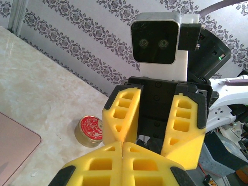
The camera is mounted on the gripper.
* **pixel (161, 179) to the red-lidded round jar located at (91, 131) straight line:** 43 centimetres
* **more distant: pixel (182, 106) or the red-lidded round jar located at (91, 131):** The red-lidded round jar located at (91, 131)
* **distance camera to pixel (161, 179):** 6 centimetres
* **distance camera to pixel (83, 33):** 69 centimetres
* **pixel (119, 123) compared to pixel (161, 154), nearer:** Pixel (161, 154)
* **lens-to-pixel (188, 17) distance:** 13 centimetres
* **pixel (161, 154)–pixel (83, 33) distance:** 70 centimetres
